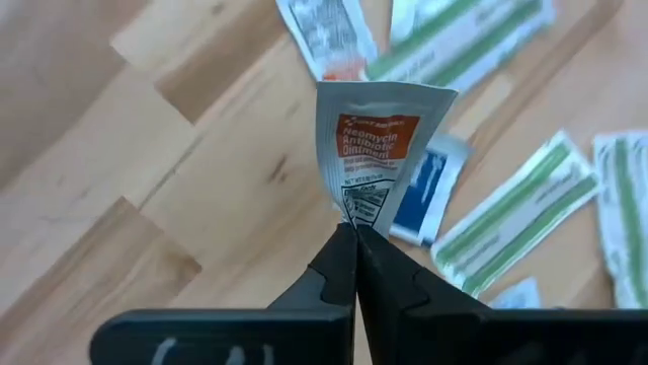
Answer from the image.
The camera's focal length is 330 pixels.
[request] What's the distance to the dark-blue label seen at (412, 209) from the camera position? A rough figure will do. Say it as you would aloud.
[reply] Fifteen centimetres
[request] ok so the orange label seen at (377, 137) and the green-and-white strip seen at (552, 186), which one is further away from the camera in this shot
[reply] The green-and-white strip
